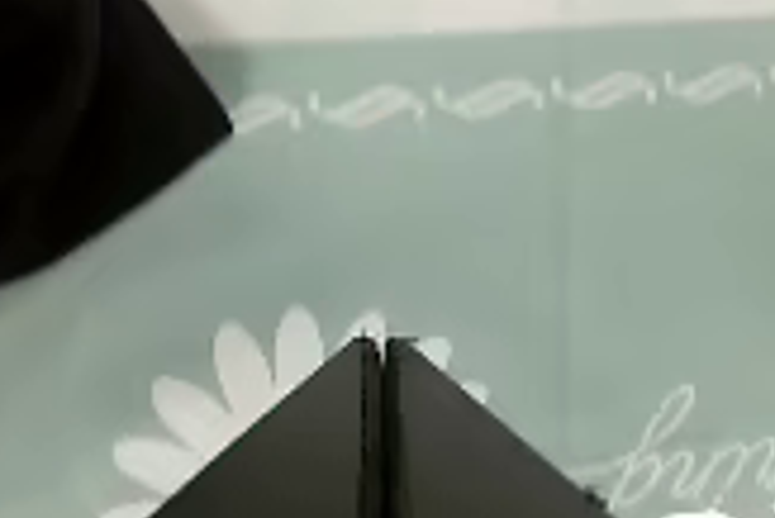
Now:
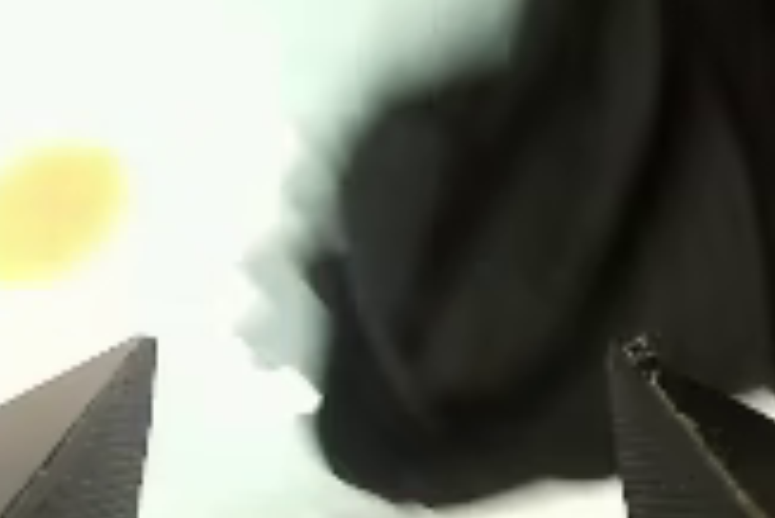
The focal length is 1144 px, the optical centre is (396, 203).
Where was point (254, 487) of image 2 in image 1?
out of view
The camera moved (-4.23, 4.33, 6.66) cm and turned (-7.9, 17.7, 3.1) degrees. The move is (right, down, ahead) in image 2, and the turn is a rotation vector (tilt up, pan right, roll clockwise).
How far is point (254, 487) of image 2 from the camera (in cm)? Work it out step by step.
Match in image 1: out of view, so can't triangulate
Estimated depth ≈ 31.0 cm
